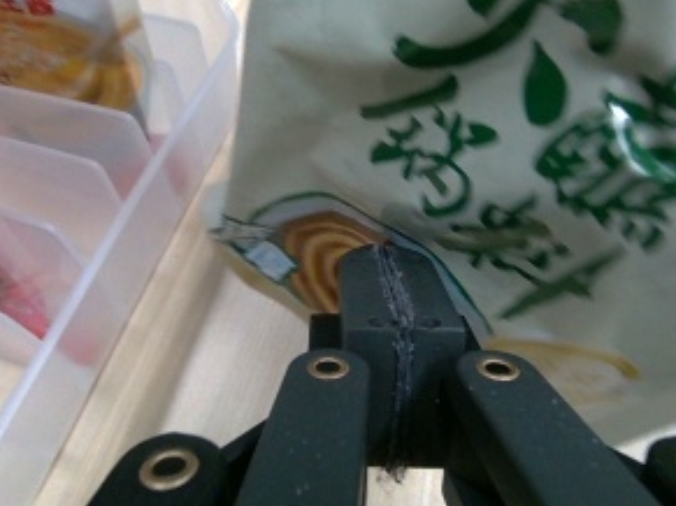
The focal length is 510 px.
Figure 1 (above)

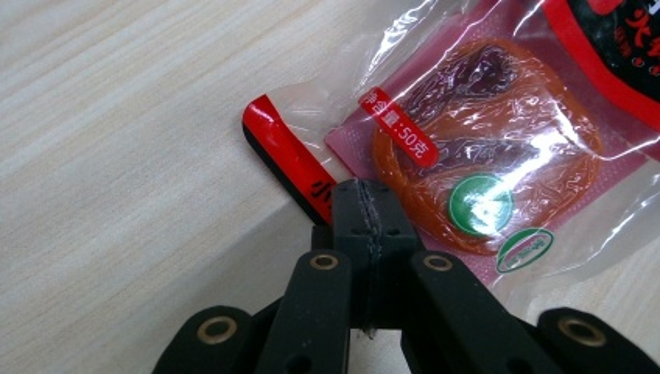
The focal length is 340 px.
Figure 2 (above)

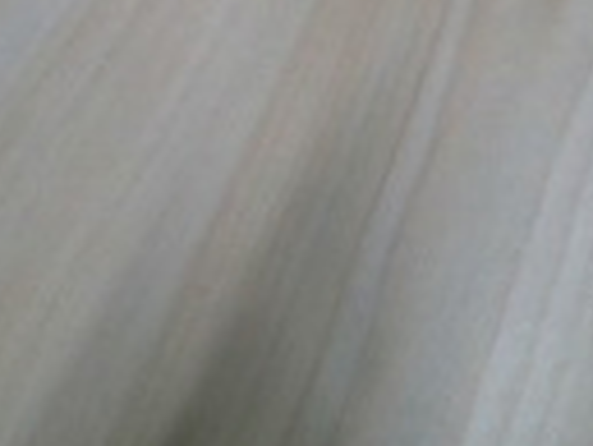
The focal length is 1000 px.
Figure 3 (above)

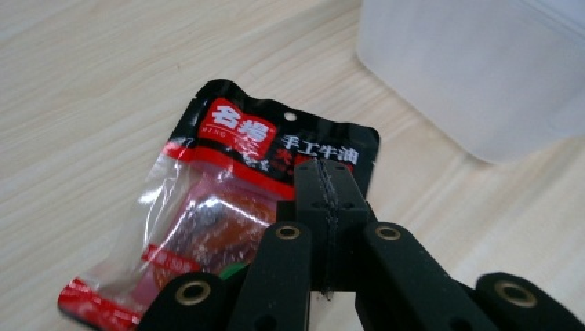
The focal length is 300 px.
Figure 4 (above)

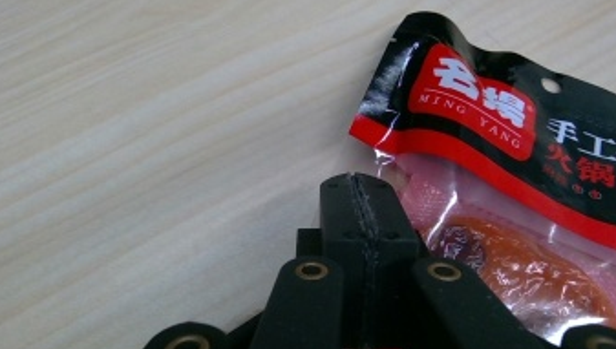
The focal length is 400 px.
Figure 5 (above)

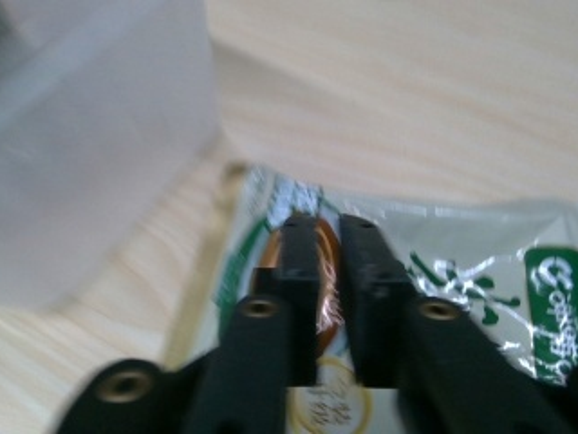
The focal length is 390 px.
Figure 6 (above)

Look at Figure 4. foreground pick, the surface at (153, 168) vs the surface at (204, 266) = the surface at (204, 266)
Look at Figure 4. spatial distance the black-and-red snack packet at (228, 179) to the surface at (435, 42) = 131 mm
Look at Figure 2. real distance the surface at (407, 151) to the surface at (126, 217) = 91 mm
